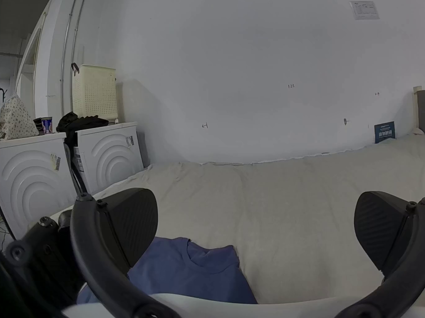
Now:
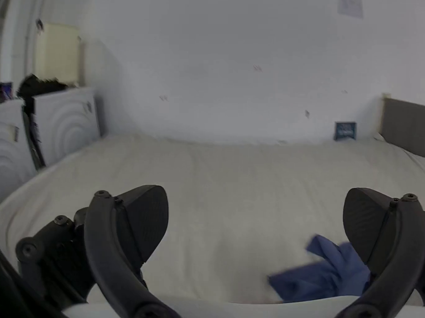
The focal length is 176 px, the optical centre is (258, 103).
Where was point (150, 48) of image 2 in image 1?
[187, 81]
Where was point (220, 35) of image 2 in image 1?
[251, 60]
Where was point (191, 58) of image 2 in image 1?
[227, 84]
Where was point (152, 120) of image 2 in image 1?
[196, 147]
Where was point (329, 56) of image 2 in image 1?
[354, 62]
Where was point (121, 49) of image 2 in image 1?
[158, 85]
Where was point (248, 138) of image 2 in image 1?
[291, 154]
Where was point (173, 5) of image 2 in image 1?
[202, 39]
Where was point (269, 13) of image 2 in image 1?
[291, 32]
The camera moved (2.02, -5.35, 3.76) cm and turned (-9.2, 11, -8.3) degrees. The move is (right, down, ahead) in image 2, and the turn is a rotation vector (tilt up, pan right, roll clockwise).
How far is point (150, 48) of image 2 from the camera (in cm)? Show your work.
Same point in image 1: (187, 81)
Lens distortion: too large to triangulate
Depth by eye ≈ 77.7 cm
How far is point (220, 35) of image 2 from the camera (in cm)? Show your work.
Same point in image 1: (251, 60)
Lens distortion: too large to triangulate
Depth by eye ≈ 79.6 cm
